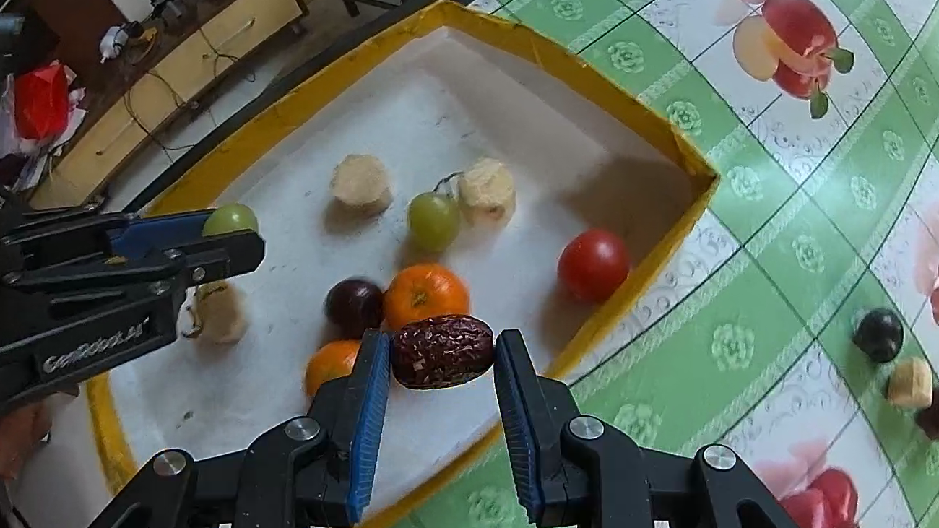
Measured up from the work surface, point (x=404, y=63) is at 15 mm.
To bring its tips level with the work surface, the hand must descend 64 mm.
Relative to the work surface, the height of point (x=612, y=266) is 27 mm.
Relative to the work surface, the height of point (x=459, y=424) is 0 mm.
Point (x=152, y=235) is 76 mm above the work surface.
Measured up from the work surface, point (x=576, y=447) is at 106 mm.
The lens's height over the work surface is 193 mm.
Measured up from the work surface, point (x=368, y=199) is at 18 mm.
